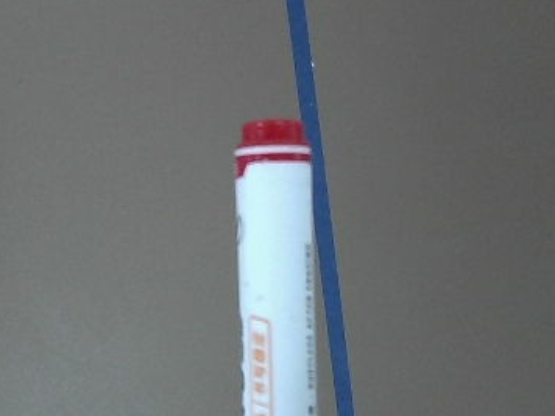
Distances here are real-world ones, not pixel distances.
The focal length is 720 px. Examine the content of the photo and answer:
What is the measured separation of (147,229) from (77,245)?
1.86 inches

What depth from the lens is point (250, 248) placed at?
0.130m

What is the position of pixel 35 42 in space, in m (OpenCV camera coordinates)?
(-0.145, -0.099, 0.426)

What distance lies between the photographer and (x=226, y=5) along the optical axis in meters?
0.409

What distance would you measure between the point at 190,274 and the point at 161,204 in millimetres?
47

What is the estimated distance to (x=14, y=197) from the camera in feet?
1.457

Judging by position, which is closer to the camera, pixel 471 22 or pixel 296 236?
pixel 296 236

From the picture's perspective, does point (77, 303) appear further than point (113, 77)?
Yes

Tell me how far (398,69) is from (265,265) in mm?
297

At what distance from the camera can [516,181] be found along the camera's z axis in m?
0.408

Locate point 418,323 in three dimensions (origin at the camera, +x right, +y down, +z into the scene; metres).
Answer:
(0.082, 0.068, 0.429)

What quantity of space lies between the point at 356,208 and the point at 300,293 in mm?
294

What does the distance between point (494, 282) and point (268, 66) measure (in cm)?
17.8

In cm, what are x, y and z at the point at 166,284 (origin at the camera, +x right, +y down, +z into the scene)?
(-6.9, 4.7, 44.3)

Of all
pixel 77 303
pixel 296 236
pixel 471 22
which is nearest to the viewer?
pixel 296 236

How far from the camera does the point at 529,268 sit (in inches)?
16.36

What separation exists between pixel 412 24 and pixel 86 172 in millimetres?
208

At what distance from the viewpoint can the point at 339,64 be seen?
408 millimetres

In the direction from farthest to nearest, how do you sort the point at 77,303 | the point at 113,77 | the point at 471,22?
the point at 77,303
the point at 113,77
the point at 471,22

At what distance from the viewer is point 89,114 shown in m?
0.429

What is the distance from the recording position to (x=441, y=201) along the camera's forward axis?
0.415 m

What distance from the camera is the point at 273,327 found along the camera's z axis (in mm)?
129

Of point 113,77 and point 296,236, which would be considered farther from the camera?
point 113,77
